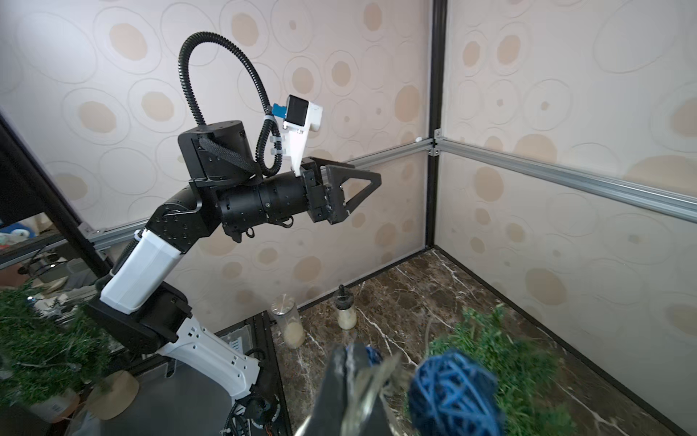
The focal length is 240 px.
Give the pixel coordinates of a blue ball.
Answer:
(452, 393)

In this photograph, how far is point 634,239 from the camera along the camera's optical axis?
497mm

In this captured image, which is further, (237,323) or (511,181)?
(237,323)

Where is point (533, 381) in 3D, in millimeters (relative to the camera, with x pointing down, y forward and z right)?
(193, 306, 234)

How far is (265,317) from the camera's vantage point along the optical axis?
85.1 cm

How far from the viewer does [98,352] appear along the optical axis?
586mm

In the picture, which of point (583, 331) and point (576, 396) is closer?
point (576, 396)

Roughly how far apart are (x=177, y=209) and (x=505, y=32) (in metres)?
0.773

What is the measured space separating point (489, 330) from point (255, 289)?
28.74 inches

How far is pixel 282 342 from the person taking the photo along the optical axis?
76.2cm

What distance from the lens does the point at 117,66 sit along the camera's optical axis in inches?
19.03

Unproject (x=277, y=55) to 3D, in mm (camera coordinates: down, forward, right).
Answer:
(-365, 591, -169)

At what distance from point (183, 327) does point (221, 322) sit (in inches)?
16.19

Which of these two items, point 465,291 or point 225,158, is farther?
point 465,291

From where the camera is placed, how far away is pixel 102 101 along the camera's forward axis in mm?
493

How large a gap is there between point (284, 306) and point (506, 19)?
34.53 inches

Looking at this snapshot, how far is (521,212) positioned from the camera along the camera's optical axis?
2.276 ft

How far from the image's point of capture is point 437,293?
0.840m
